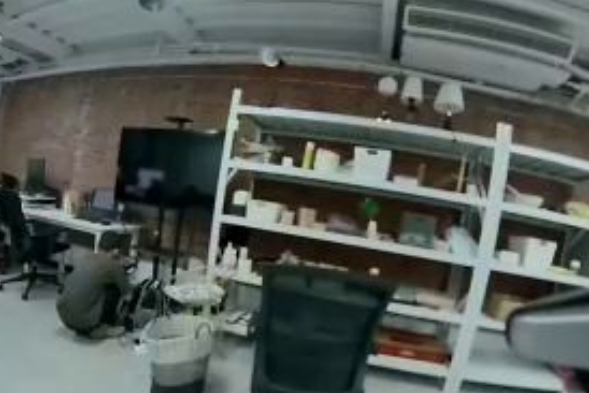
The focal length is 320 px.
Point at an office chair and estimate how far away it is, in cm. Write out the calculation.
Position in the image: (319, 333)
Edges: (257, 327), (372, 343)
Size in the image = √((372 − 257)² + (343 − 327)²) = 116 px
True size ≈ 44.9 cm
Depth = focal length × true size ÷ size in the image = 320 × 44.9 ÷ 116 = 123.9 cm
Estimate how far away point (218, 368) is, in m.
2.082
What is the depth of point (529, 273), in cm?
202.5
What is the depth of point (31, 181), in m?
3.056
